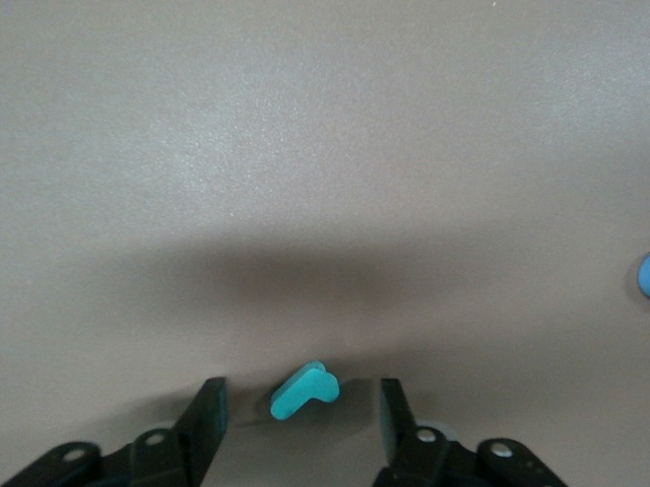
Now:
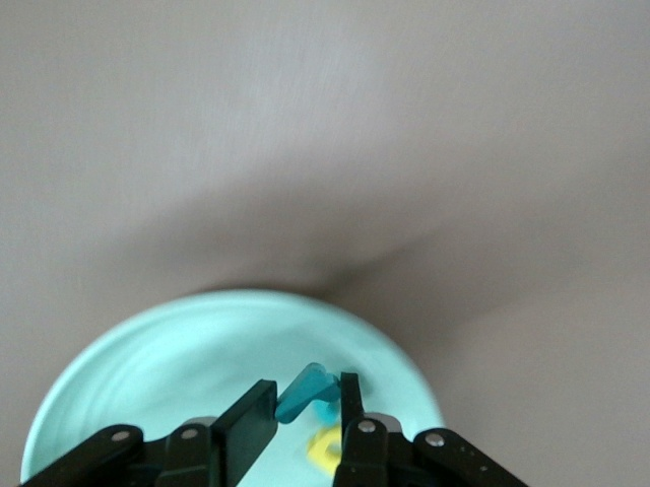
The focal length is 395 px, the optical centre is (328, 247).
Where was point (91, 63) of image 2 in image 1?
out of view
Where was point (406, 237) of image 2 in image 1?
out of view
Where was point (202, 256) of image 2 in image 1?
out of view
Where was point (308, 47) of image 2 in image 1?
out of view
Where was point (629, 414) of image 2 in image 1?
out of view
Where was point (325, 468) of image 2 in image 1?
out of view
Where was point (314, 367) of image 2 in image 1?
moved
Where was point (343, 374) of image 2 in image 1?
on the gripper
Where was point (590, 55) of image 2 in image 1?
[30, 240]
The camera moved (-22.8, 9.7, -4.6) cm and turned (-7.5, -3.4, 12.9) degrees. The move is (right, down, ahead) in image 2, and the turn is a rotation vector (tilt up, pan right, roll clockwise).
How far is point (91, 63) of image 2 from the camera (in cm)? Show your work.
Same point in image 1: out of view, so can't triangulate
Estimated depth ≈ 17.0 cm
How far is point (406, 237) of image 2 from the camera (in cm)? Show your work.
Same point in image 1: out of view, so can't triangulate
Estimated depth ≈ 20.0 cm
